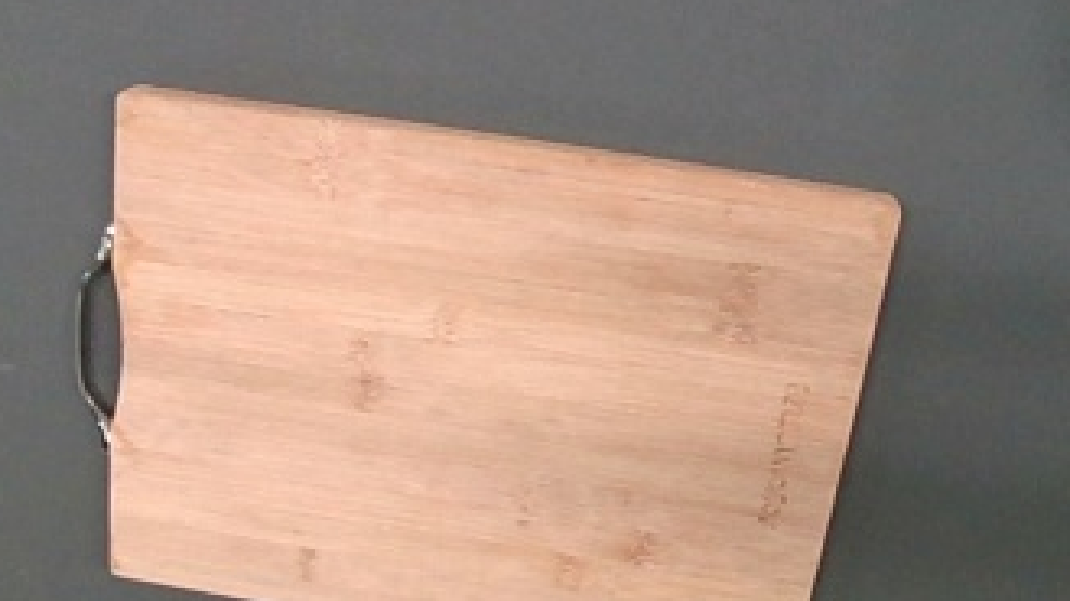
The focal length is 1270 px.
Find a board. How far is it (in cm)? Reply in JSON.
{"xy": [456, 384], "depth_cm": 55.7}
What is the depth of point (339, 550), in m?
0.592
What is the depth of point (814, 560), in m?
0.568
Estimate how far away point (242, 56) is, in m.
0.533
